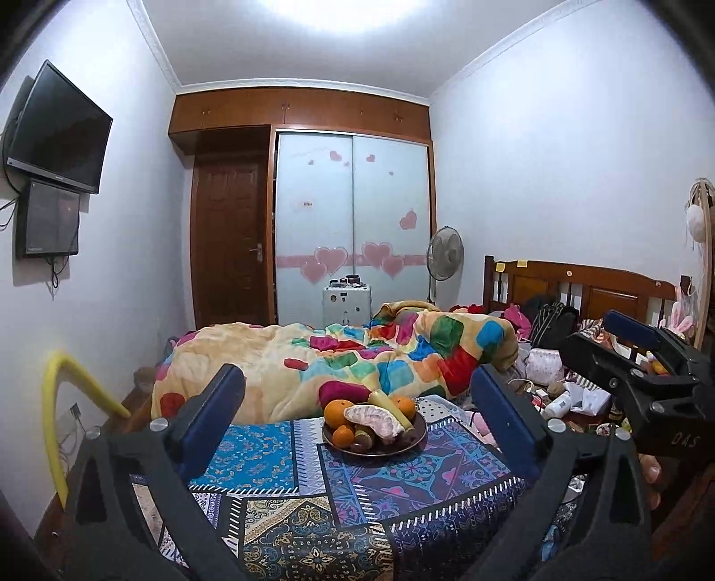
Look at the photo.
Camera-to-point at (384, 203) range? (in feet) Return JSON.
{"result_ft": 7.9}
What's the distance to the point at (301, 436) from the camera position? (in feet) Return JSON.
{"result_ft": 1.5}
Tell which is farther away: the point at (337, 374) or the point at (299, 154). Return JSON.
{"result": "point at (299, 154)"}
the point at (252, 435) further from lens than the point at (461, 233)
Return JSON.
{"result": false}
What is the true 3D distance from the point at (288, 309) to the point at (337, 374)? (in feet) Return JSON.
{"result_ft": 5.2}
Is the point at (288, 309) nearer than 4 feet to the camera or not? Return JSON.
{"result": false}
